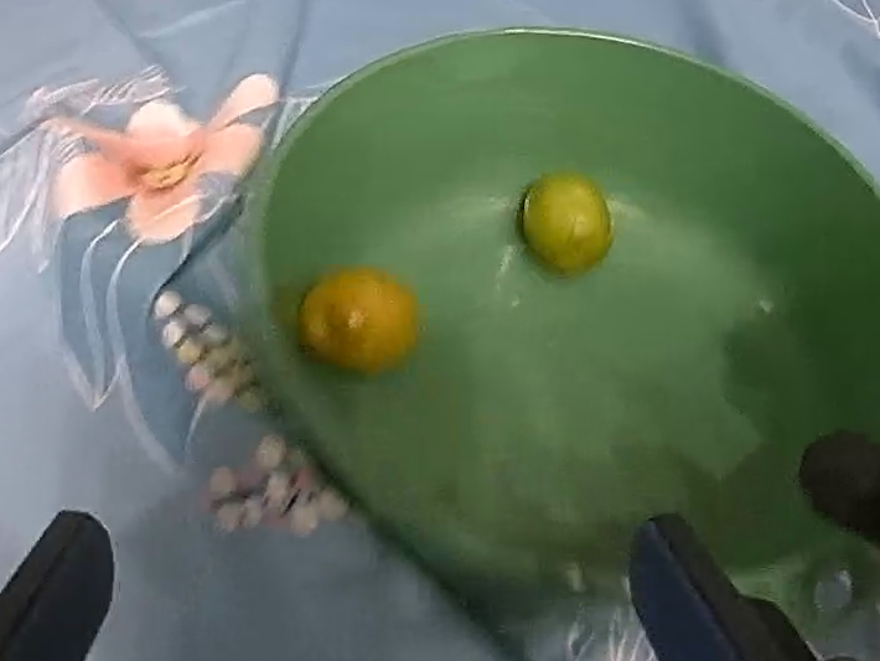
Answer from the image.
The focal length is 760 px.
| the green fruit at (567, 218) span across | 3.3 centimeters. |
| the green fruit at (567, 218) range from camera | 26.4 centimeters. |
